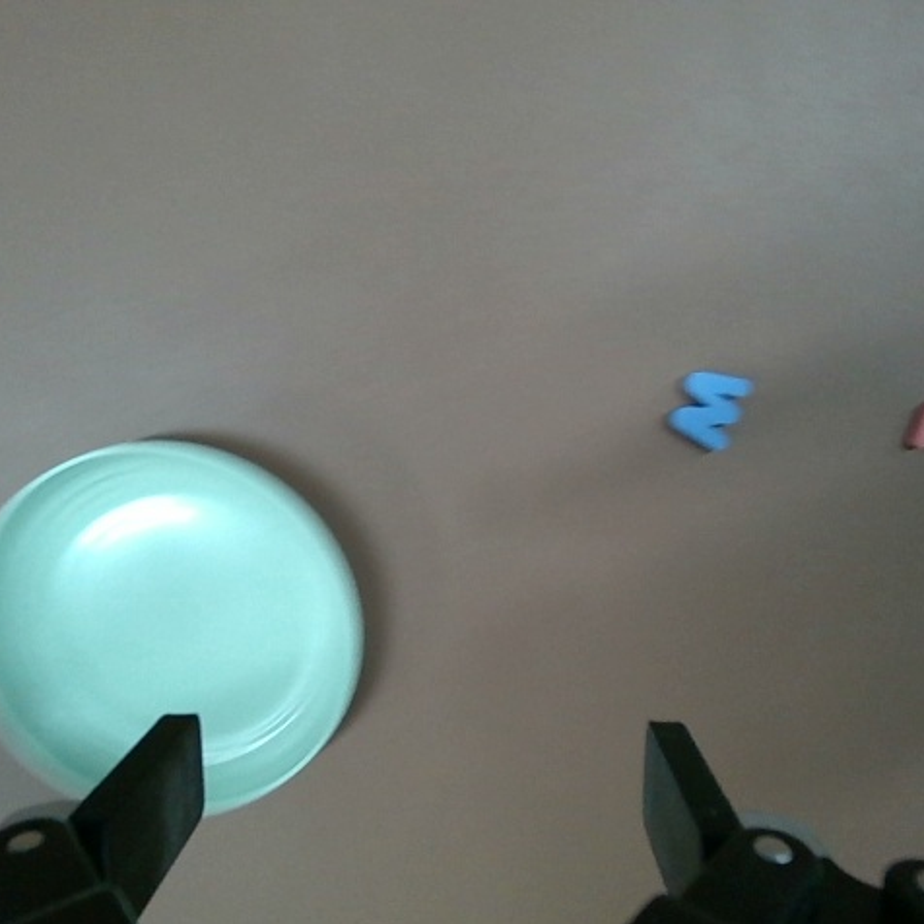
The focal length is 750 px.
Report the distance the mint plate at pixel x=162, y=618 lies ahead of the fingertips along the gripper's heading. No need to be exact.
The mint plate at pixel x=162, y=618 is 24 centimetres ahead.
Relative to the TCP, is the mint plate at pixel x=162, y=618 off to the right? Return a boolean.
False
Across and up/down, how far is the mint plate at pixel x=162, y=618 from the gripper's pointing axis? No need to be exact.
Go 16 centimetres left and 4 centimetres down.
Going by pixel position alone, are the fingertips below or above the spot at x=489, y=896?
In the photo, the fingertips are above the spot at x=489, y=896.
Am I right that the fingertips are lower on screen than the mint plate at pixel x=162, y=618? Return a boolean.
True.
